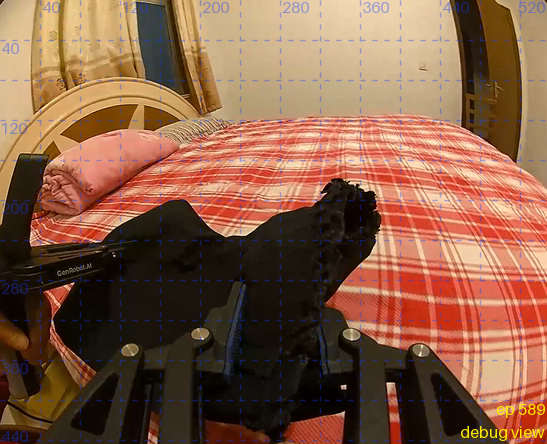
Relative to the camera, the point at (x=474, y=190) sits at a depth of thirty-eight centimetres.
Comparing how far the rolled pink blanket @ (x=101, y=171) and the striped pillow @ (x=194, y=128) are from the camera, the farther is the striped pillow.
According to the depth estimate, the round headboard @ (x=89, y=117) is ninety-one centimetres from the camera.
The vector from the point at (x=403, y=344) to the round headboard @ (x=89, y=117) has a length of one hundred fifty-one centimetres.
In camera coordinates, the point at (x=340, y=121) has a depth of one hundred nineteen centimetres.
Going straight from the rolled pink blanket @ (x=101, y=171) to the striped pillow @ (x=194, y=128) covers seventy-four centimetres.
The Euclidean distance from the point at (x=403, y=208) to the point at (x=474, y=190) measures twenty-four centimetres.
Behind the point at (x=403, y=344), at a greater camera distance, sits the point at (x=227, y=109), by one hundred seventy-nine centimetres.
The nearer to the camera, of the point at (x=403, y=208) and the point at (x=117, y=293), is the point at (x=117, y=293).
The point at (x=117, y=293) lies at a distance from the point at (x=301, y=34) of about two hundred thirty-one centimetres.
